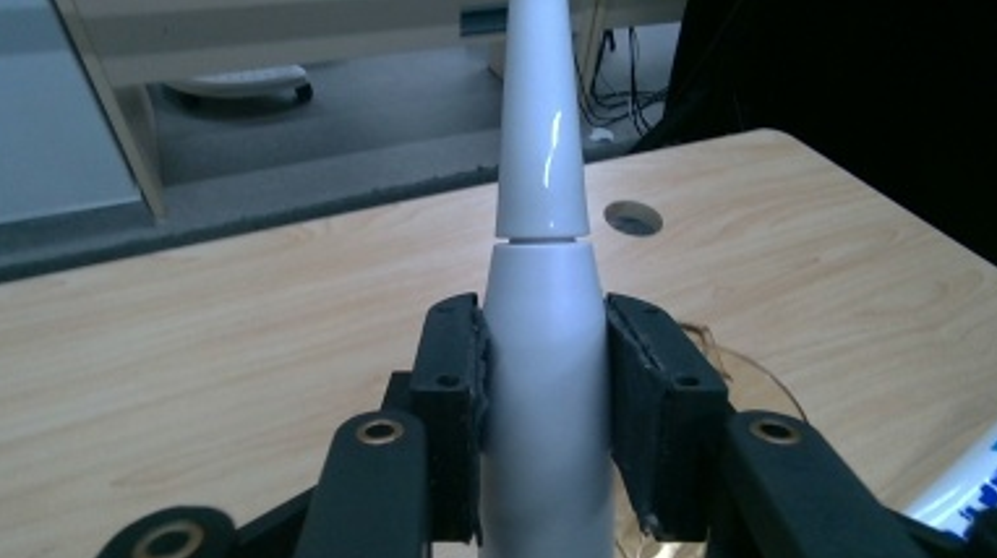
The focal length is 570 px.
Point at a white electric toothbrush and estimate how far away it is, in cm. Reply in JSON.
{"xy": [546, 554], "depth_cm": 9.3}
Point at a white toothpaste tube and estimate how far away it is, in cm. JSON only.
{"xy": [987, 481], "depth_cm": 28.4}
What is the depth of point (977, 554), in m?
0.057
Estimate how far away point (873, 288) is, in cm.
42.9
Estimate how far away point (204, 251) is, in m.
0.408
